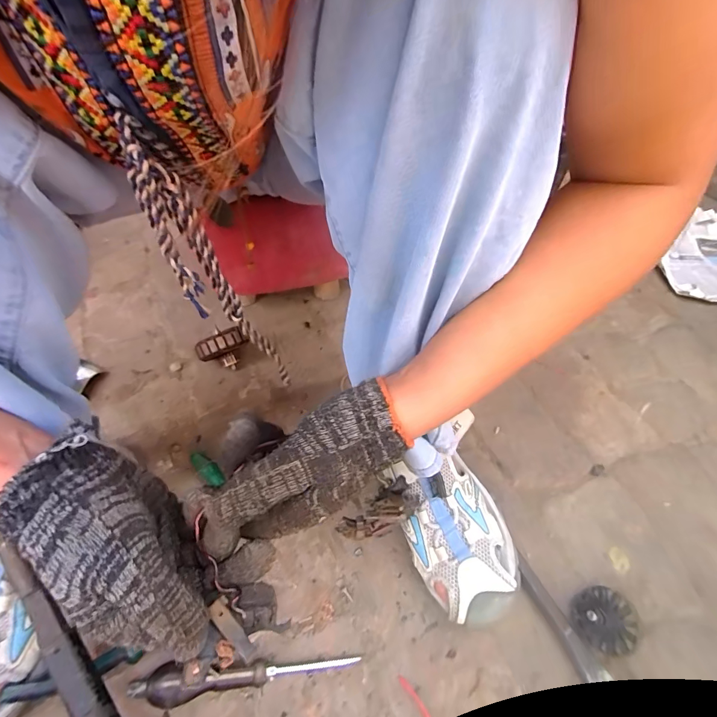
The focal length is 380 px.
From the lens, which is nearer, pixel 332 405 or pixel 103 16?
pixel 103 16

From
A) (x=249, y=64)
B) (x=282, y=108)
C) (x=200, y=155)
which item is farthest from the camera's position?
(x=200, y=155)

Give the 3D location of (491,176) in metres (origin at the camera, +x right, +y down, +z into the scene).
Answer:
(0.062, -0.085, 0.178)

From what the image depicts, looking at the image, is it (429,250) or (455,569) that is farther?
(455,569)

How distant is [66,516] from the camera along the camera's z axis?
187 mm

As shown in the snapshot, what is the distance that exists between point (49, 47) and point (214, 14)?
0.075 metres

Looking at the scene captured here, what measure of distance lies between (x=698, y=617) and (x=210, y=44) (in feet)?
1.961

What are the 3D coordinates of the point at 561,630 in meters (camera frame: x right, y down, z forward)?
(0.200, 0.268, 0.375)

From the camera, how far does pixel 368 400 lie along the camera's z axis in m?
0.216

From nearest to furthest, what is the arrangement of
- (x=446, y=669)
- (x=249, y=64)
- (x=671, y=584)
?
(x=249, y=64) → (x=446, y=669) → (x=671, y=584)

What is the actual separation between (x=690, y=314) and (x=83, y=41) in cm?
91.2

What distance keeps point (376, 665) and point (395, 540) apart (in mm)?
115

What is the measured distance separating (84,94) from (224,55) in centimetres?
7.5

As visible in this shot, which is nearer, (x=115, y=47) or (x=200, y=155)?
(x=115, y=47)

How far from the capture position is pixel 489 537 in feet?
1.278

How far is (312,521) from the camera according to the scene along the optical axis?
21.7cm

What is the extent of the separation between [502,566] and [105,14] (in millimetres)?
469

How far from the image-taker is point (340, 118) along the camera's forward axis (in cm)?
17.9

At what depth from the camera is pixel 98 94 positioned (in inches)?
6.62

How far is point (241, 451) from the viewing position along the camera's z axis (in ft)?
0.779

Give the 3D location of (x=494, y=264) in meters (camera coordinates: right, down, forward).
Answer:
(0.081, -0.056, 0.228)

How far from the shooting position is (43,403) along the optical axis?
0.248 meters

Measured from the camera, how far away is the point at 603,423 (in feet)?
1.786
